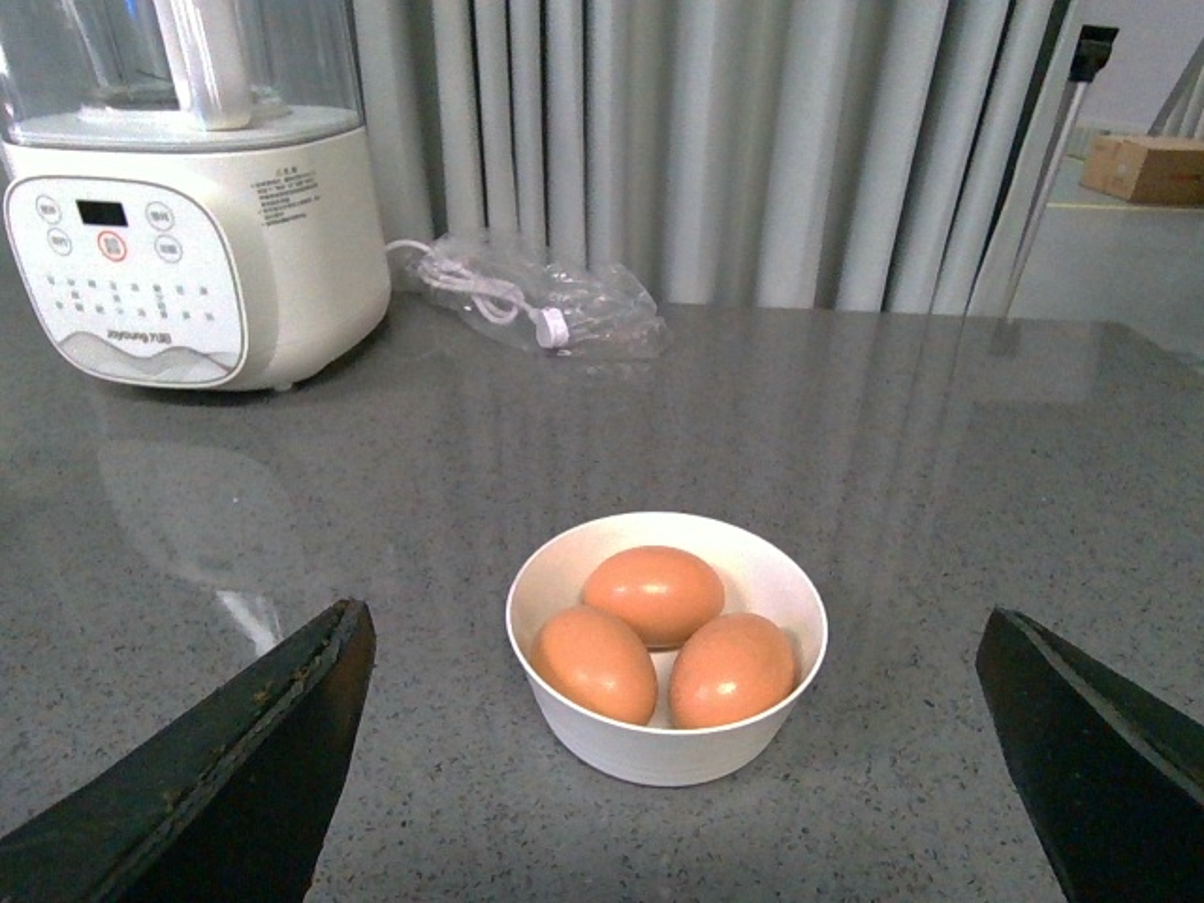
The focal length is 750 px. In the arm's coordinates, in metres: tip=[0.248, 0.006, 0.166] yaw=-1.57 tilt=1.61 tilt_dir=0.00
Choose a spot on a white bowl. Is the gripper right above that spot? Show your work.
White bowl: pixel (766, 584)
Spot straight below the gripper: below the image
Offset right in the image ≈ 0.056 m
Offset up in the image ≈ 0.172 m
Image right, in the arm's axes = (cos(yaw), sin(yaw)) = (cos(-1.57), sin(-1.57)) = (0.001, -1.000)
Image up, in the arm's axes = (-sin(yaw), cos(yaw)) = (1.000, 0.001)
Move = offset right × image right + offset up × image up = 0.056 × (0.001, -1.000) + 0.172 × (1.000, 0.001) = (0.172, -0.056) m
Goal = tip + move = (0.248, 0.006) + (0.172, -0.056) = (0.420, -0.050) m
Length of the move = √(0.172² + (-0.056)²) = 0.181 m
Lined up (within 0.02 m)? 0.181 ≥ 0.02, so no
